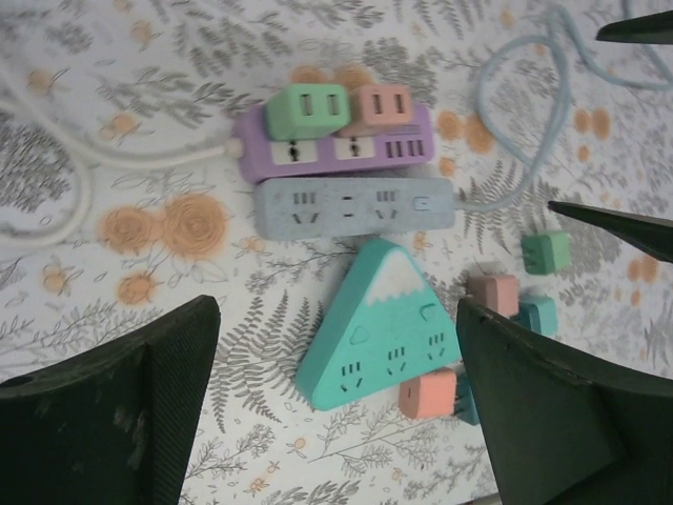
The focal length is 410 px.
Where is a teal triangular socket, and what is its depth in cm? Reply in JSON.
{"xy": [384, 321], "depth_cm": 31.4}
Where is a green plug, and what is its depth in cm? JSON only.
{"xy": [306, 110], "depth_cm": 24.2}
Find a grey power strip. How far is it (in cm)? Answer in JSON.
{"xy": [352, 206], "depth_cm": 31.3}
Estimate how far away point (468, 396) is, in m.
0.384
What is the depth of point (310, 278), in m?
0.329
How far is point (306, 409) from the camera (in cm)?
32.9
